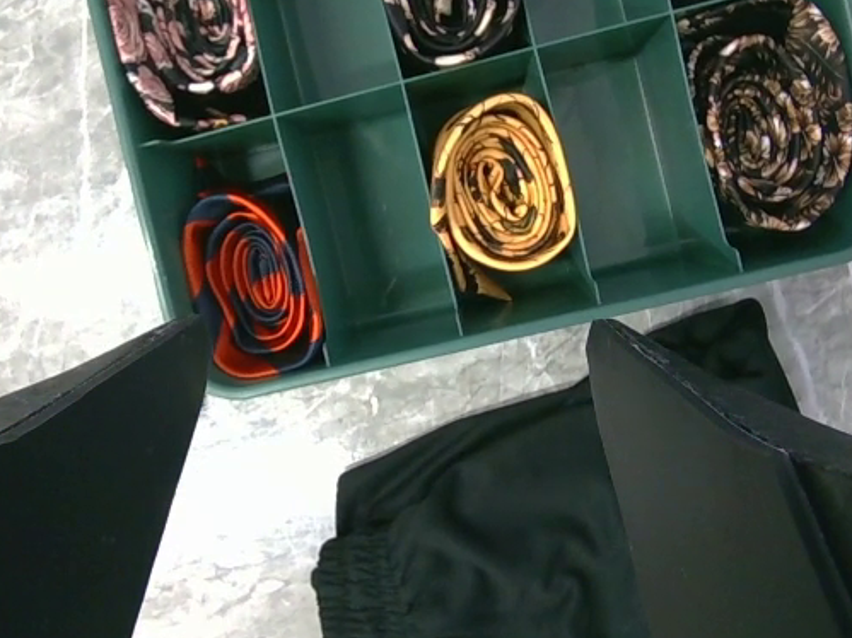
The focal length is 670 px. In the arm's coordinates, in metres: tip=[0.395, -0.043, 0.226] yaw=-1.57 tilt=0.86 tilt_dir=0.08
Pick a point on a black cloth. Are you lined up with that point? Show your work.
Black cloth: at (478, 548)
Going straight down, the gripper lands at: (441, 287)
Offset right in the image ≈ 0.016 m
Offset up in the image ≈ -0.132 m
Image right, in the arm's axes = (cos(yaw), sin(yaw)) = (cos(-1.57), sin(-1.57)) = (0.001, -1.000)
Image up, in the arm's axes = (-sin(yaw), cos(yaw)) = (1.000, 0.001)
Move = offset right × image right + offset up × image up = 0.016 × (0.001, -1.000) + (-0.132) × (1.000, 0.001) = (-0.132, -0.016) m
Goal = tip + move = (0.395, -0.043) + (-0.132, -0.016) = (0.263, -0.059) m
Distance to move = √((-0.132)² + (-0.016)²) = 0.133 m
Lined up (within 0.02 m)? 0.133 ≥ 0.02, so no
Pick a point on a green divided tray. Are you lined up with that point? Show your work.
Green divided tray: at (349, 127)
Going straight down, the gripper lands at: (441, 287)
Offset right in the image ≈ -0.054 m
Offset up in the image ≈ 0.081 m
Image right, in the arm's axes = (cos(yaw), sin(yaw)) = (cos(-1.57), sin(-1.57)) = (0.001, -1.000)
Image up, in the arm's axes = (-sin(yaw), cos(yaw)) = (1.000, 0.001)
Move = offset right × image right + offset up × image up = -0.054 × (0.001, -1.000) + 0.081 × (1.000, 0.001) = (0.081, 0.054) m
Goal = tip + move = (0.395, -0.043) + (0.081, 0.054) = (0.476, 0.011) m
Distance to move = √(0.081² + 0.054²) = 0.097 m
Lined up (within 0.02 m)? 0.097 ≥ 0.02, so no
